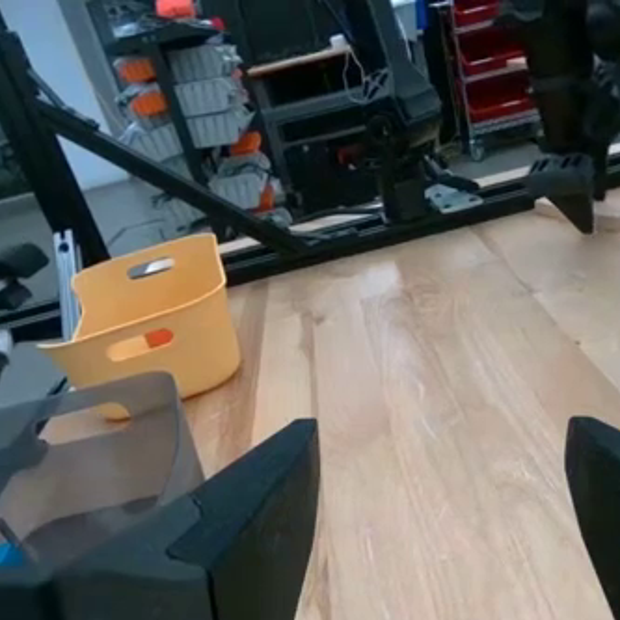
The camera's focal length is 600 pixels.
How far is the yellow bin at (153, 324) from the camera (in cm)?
41.8
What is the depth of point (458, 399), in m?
0.393
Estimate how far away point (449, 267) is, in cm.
59.0
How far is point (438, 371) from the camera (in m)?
0.429
